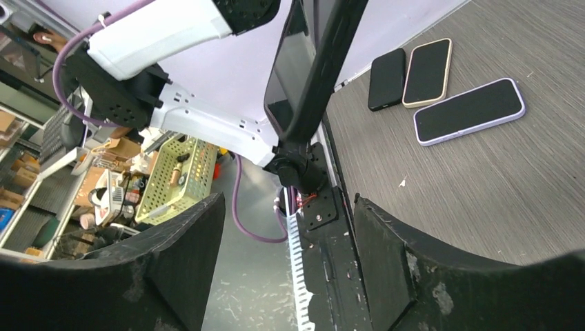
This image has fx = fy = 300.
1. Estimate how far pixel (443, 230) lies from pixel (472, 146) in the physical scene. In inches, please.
5 in
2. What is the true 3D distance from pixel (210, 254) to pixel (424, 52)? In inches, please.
24 in
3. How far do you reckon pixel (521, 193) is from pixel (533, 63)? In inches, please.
9 in
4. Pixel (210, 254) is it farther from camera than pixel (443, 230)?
no
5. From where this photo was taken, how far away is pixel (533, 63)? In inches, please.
18 in
